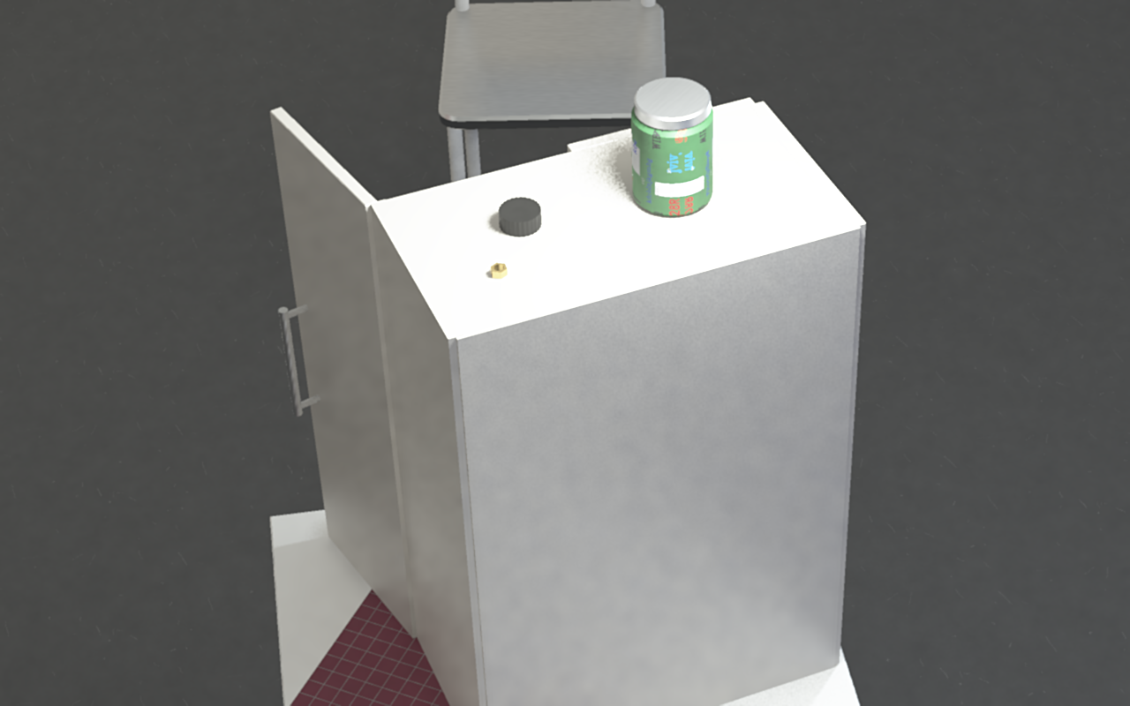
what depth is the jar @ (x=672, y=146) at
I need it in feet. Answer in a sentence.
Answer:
I'd estimate 7.8 ft.
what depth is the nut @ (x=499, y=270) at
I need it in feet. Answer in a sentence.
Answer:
I'd estimate 7.8 ft.
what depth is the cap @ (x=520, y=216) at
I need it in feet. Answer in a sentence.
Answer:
I'd estimate 7.9 ft.
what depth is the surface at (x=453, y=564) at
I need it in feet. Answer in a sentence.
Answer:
I'd estimate 8.4 ft.
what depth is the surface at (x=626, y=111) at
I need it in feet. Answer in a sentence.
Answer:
I'd estimate 14.8 ft.
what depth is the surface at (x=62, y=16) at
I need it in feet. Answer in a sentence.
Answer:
I'd estimate 18.8 ft.
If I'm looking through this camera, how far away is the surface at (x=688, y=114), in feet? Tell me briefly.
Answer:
Maybe 7.7 ft.
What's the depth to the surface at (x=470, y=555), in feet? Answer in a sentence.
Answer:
That's 8.2 ft.
